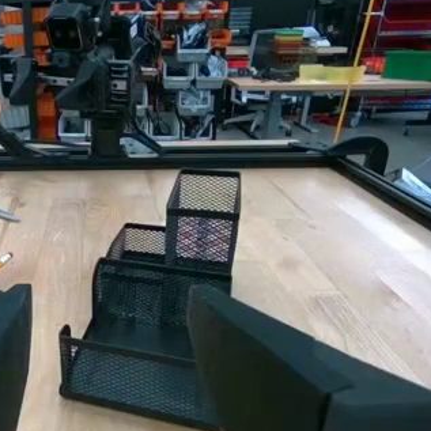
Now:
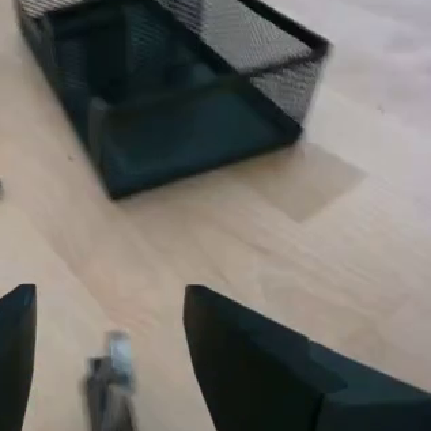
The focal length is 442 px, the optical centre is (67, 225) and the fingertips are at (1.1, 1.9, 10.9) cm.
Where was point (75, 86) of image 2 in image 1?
[105, 311]
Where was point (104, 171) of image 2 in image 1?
[63, 375]
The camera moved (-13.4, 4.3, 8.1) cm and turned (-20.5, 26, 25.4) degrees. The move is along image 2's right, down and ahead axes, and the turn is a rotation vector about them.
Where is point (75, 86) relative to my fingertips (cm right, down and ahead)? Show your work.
In image 1: (105, 311)
Lens distortion: small
With the camera's turn undone = (105, 311) rotated by (20.5, -26, -25.4) degrees = (-99, 175)
Shift in x = -99 - 75 = -174 px
Pixels from centre = -99 - 67 = -166 px
Depth = (focal length × move right - pixels from centre × move ahead) / shift = (442 × (-13.4) - (-166) × 8.1) / (-174) = (-5922.8 - (-1344.6)) / (-174) = -4578.2 / (-174) = 26.3 cm
Right of the camera = (x - centre x) × depth / focal length = (75 - 67) × 26.3 / 442 = 0.5 cm
Down from the camera = (y - centre y) × depth / focal length = (86 - 225) × 26.3 / 442 = -8.3 cm
Offset = (right, down, depth) - fingertips = (0.5, -8.3, 26.3) - (1.1, 1.9, 10.9) = (-0.6, -10.2, 15.4) cm
Between the fingers? no
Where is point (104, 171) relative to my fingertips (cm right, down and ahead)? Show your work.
In image 1: (63, 375)
Lens distortion: small
With the camera's turn undone = (63, 375) rotated by (20.5, -26, -25.4) degrees = (-107, 252)
Shift in x = -107 - 104 = -211 px
Pixels from centre = -107 - 67 = -174 px
Depth = (focal length × move right - pixels from centre × move ahead) / shift = (442 × (-13.4) - (-174) × 8.1) / (-211) = (-5922.8 - (-1409.4)) / (-211) = -4513.4 / (-211) = 21.4 cm
Right of the camera = (x - centre x) × depth / focal length = (104 - 67) × 21.4 / 442 = 1.8 cm
Down from the camera = (y - centre y) × depth / focal length = (171 - 225) × 21.4 / 442 = -2.6 cm
Offset = (right, down, depth) - fingertips = (1.8, -2.6, 21.4) - (1.1, 1.9, 10.9) = (0.7, -4.5, 10.5) cm
Between the fingers? no
